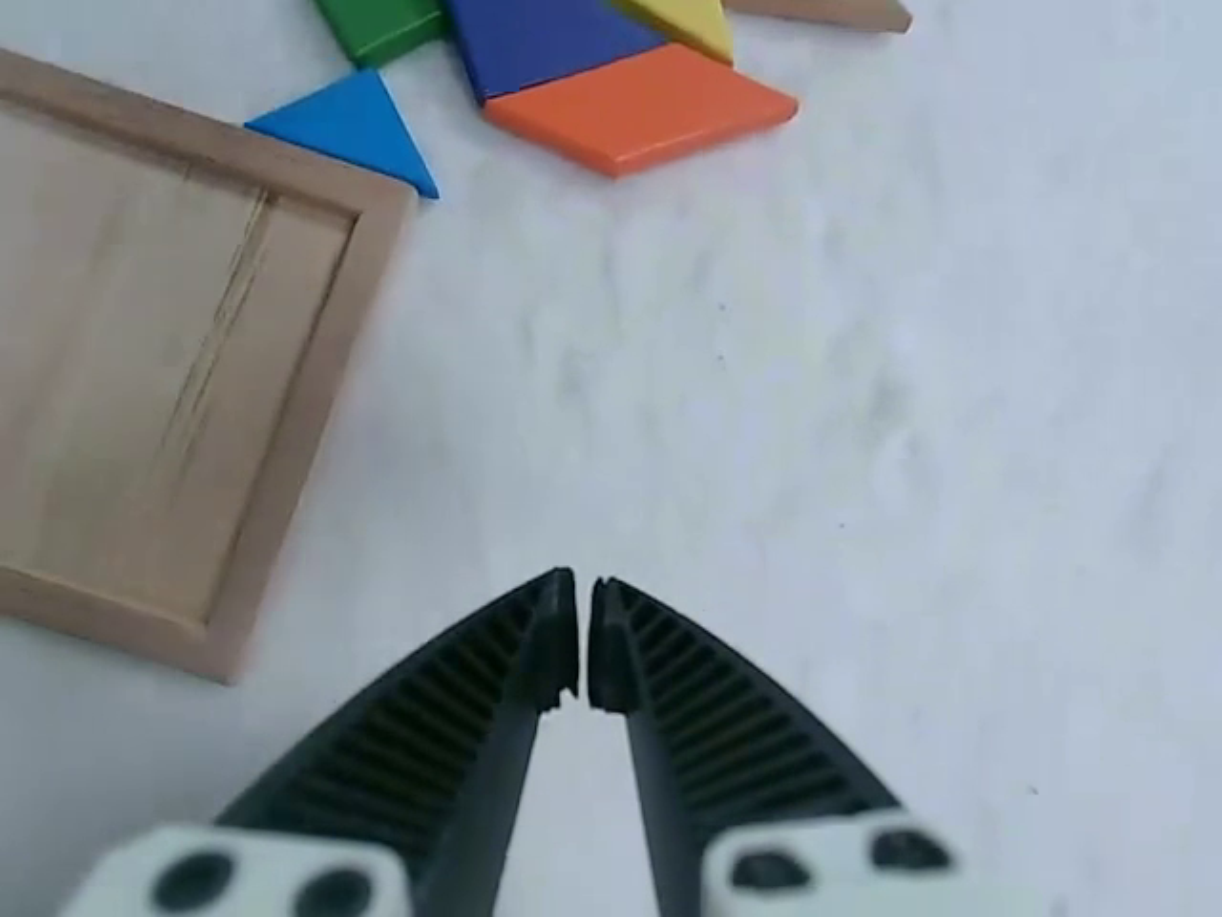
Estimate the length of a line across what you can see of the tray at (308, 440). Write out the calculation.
Physical size ≈ 12.2 cm
Opposite edges: (44, 626), (211, 118)
Apparent size = √((211 − 44)² + (626 − 118)²) = 535 px
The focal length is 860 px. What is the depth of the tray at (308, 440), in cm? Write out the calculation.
Depth = focal length × physical size ÷ apparent size = 860 × 12.2 ÷ 535 = 19.6 cm
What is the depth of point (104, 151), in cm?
20.5
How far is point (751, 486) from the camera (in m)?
0.202
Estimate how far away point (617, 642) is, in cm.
11.4
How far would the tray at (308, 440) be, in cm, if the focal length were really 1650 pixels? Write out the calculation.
Depth = focal length × physical size ÷ apparent size = 1650 × 12.2 ÷ 535 = 37.6 cm
